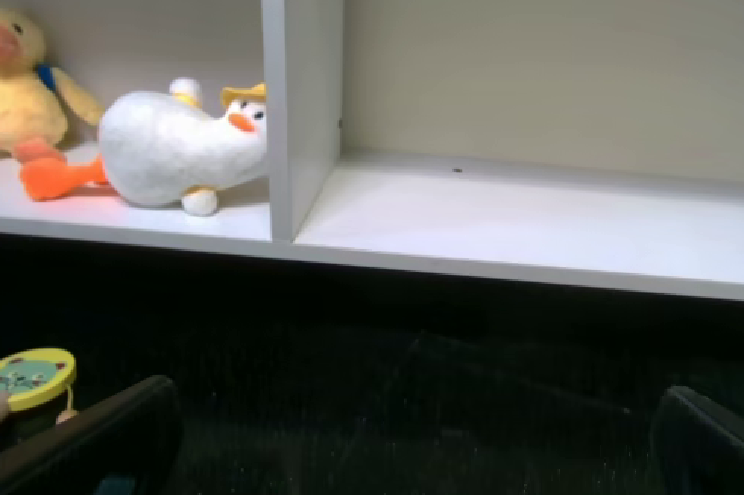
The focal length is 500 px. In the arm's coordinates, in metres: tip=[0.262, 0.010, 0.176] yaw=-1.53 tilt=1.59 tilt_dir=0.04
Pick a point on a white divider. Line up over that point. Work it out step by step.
White divider: at (301, 94)
Where the gripper would land: below the picture
Error right in the picture ≈ -0.077 m
Error up in the picture ≈ 0.241 m
Picture right, in the arm's axes = (cos(yaw), sin(yaw)) = (cos(-1.53), sin(-1.53)) = (0.041, -0.999)
Picture up, in the arm's axes = (-sin(yaw), cos(yaw)) = (0.999, 0.041)
Move = error right × picture right + error up × picture up = -0.077 × (0.041, -0.999) + 0.241 × (0.999, 0.041) = (0.238, 0.087) m
New position = tip + move = (0.262, 0.010) + (0.238, 0.087) = (0.500, 0.097) m
Distance to move = √(0.238² + 0.087²) = 0.253 m
Lined up before the move (within 0.02 m)? 0.253 ≥ 0.02, so no
